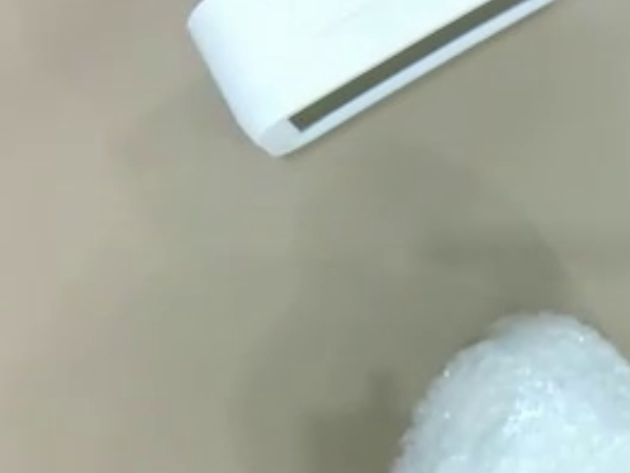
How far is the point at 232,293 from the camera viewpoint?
34.5 cm

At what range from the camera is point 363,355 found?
0.341 metres

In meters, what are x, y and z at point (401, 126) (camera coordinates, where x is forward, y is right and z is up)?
(0.339, 0.033, 0.043)

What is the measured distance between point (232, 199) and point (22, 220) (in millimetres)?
90

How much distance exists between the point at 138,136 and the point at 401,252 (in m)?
0.115

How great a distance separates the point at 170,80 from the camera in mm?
347

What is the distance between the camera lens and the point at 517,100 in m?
0.334

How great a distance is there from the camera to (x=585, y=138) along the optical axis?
13.05 inches

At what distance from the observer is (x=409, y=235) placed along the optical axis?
0.338m

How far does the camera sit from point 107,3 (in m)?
0.349

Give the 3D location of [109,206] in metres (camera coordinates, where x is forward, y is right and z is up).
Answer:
(0.350, -0.083, 0.012)

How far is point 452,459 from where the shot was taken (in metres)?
0.266

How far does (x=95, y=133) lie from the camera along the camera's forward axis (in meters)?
0.350

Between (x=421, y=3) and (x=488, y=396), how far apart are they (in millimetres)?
125

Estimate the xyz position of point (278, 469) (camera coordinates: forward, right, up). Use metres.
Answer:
(0.344, -0.016, -0.092)

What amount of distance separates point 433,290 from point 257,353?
7.3 centimetres

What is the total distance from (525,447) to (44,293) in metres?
0.203

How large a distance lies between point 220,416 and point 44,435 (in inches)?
3.07
